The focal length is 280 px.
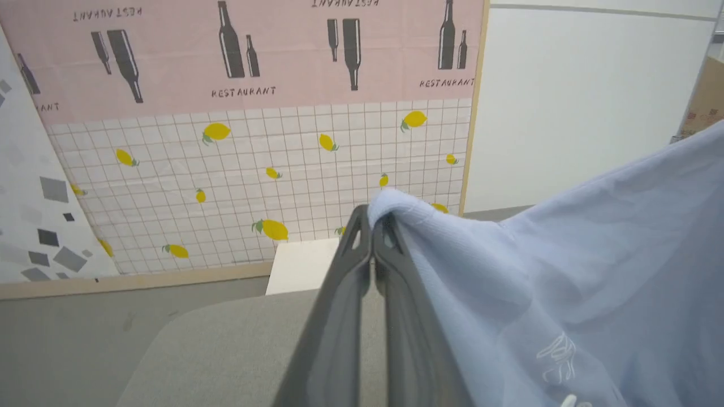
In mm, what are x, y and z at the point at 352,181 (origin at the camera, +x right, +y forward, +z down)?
(-30, 910, -40)

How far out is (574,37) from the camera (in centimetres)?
99.4

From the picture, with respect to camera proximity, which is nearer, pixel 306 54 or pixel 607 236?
pixel 607 236

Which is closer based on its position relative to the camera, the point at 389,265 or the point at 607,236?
the point at 389,265

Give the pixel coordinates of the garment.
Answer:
(565, 294)

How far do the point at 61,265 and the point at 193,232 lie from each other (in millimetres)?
484

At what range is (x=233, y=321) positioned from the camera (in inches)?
17.40

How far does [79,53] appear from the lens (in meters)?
0.65

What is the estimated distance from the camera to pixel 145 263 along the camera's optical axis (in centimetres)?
93.3

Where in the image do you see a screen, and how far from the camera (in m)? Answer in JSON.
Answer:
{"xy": [283, 142], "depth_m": 0.822}

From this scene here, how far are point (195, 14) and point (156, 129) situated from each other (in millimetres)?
323

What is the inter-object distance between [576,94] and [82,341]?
6.420ft

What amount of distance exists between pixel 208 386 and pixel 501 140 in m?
1.19

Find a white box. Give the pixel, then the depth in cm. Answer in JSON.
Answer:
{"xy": [300, 262], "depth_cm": 89.2}

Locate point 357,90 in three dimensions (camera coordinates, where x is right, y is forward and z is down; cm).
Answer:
(-1.3, 79.0, -29.4)

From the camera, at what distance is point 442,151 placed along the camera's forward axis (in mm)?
910

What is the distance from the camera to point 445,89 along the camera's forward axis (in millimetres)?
825

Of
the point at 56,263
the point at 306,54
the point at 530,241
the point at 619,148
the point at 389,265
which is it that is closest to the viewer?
the point at 389,265

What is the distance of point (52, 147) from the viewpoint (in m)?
0.73

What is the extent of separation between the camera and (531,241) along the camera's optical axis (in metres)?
0.19
